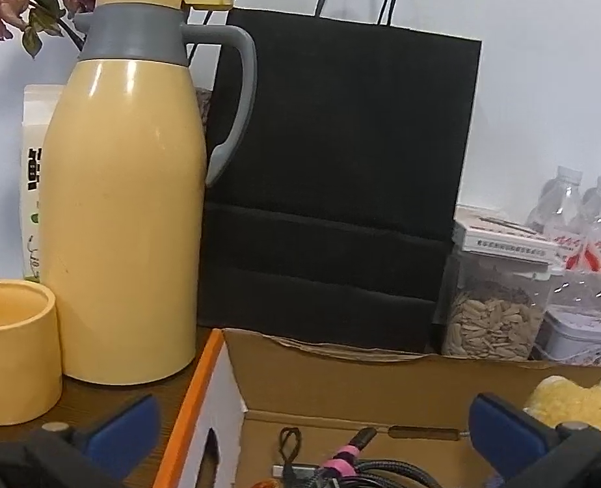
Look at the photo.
Determine the distance from the spot at pixel (x=585, y=75) to the seed jar at (x=495, y=311). Roughly is fine. Not visible? Then just say unknown. 34 cm
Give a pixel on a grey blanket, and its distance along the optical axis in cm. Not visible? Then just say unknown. unknown
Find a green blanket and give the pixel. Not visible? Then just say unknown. unknown
At which pixel can you see a yellow thermos jug, and how far away, in cm? Not visible? Then just say unknown. (x=124, y=233), 33 cm
What distance separates the black paper bag at (x=339, y=181) from the camera? Roughly is fine. Not visible? Then just say unknown. 46 cm
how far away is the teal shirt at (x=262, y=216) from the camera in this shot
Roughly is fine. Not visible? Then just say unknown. unknown
